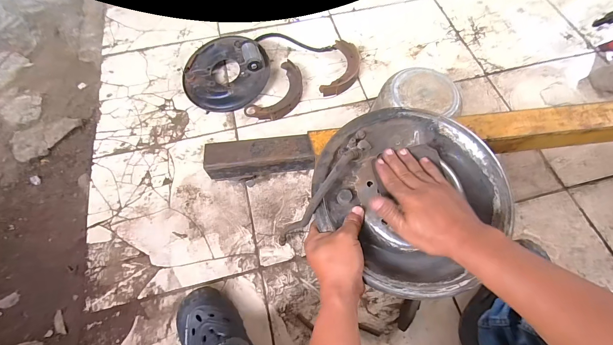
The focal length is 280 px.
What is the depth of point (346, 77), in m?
0.88
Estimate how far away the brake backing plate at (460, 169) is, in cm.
39.6
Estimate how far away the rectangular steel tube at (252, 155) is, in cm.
63.3
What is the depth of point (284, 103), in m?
0.85
